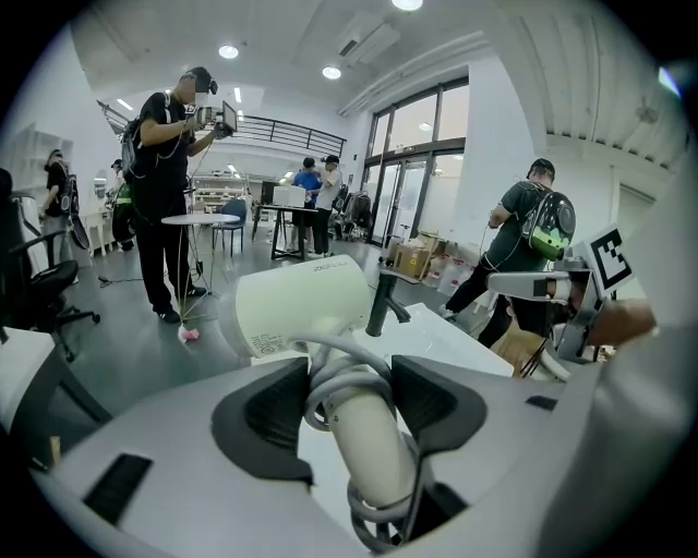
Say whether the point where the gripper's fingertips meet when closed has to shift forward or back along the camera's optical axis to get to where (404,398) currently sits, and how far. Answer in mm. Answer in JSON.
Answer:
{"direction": "back", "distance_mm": 34}

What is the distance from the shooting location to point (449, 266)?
6.656ft

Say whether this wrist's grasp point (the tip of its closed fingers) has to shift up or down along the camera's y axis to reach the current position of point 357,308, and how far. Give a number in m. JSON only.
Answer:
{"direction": "up", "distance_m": 0.032}

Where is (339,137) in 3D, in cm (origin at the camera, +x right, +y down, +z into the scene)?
(-35.1, -504.5, 478.5)

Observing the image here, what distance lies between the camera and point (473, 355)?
0.39 meters

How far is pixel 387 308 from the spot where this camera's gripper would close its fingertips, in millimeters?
287

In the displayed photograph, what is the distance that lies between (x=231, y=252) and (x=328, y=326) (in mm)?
2425

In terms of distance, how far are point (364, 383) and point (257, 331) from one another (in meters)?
0.07

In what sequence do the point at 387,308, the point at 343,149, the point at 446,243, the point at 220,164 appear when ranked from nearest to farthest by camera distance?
the point at 387,308
the point at 446,243
the point at 220,164
the point at 343,149

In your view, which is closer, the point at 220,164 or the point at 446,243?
the point at 446,243

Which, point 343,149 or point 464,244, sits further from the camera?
point 343,149

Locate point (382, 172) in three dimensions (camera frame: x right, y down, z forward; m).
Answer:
(0.911, -2.978, 4.075)

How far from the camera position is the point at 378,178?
13.682 feet

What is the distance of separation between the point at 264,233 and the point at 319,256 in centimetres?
191.6

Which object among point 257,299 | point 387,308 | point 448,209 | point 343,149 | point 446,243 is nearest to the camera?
point 257,299

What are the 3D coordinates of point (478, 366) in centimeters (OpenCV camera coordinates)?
(35.3, 24.1, 35.2)

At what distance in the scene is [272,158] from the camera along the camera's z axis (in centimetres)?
416.3

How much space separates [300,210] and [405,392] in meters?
2.25

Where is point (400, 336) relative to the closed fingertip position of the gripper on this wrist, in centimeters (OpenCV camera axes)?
(13.6, 10.8, 32.8)

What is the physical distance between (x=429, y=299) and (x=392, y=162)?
12.523 ft

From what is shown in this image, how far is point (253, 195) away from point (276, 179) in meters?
0.90

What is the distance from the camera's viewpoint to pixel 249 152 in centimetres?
367.0

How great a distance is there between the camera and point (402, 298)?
179.3 centimetres

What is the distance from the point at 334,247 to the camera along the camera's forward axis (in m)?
3.38

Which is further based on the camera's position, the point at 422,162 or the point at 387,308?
the point at 422,162

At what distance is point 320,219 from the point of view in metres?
2.35

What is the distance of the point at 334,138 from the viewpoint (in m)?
4.75
